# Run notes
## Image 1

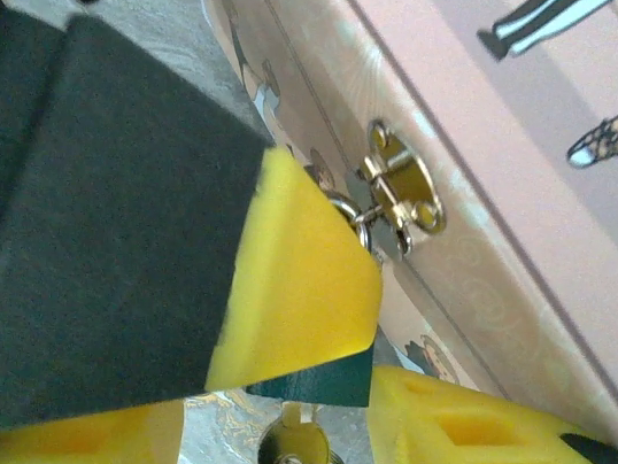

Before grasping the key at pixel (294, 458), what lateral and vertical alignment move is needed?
right by 0.4cm / down by 1.2cm

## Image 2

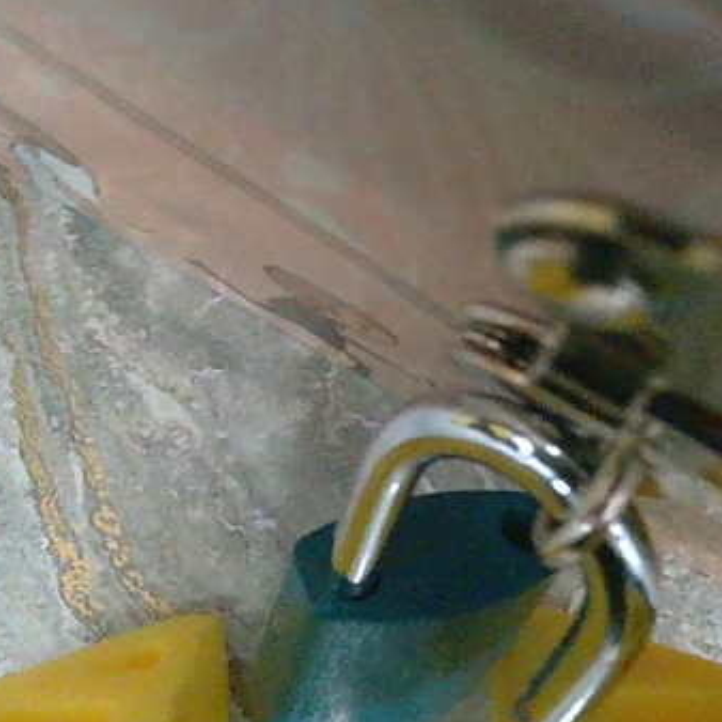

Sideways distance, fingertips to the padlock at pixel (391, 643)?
right by 0.2cm

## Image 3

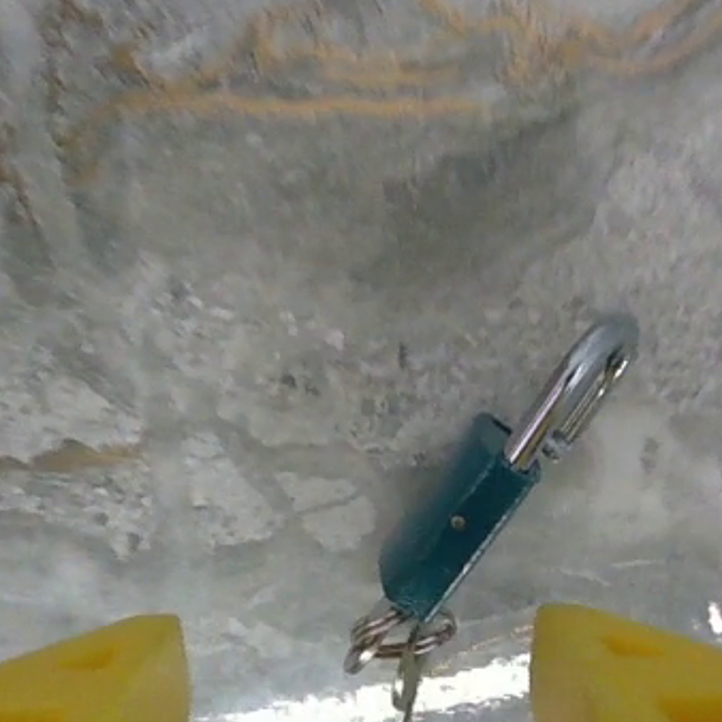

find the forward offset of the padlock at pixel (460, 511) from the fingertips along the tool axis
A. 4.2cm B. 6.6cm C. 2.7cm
C

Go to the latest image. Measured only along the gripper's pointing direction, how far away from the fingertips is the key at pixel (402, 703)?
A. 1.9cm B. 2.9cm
B

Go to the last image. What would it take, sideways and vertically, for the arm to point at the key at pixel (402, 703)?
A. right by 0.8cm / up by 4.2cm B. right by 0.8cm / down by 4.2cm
B

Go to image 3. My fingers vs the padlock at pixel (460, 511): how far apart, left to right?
right by 1.5cm

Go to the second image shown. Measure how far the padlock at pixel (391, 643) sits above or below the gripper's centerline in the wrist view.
up by 1.9cm

